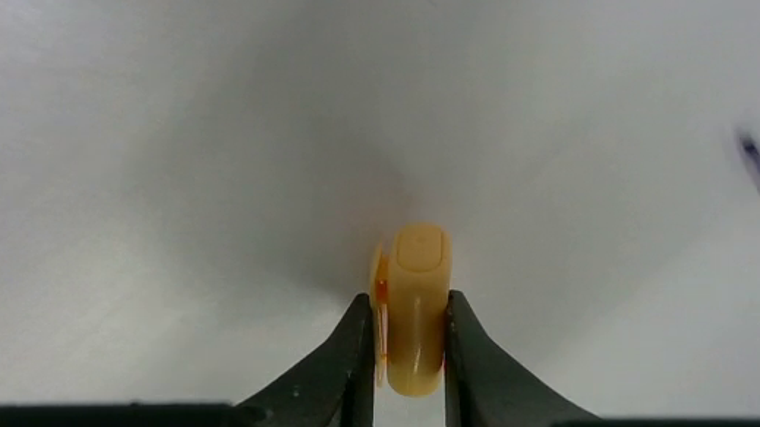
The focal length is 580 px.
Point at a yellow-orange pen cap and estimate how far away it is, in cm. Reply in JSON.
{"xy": [416, 304], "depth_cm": 12.3}
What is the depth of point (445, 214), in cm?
15.2
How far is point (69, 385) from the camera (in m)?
0.136
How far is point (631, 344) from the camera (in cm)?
20.7
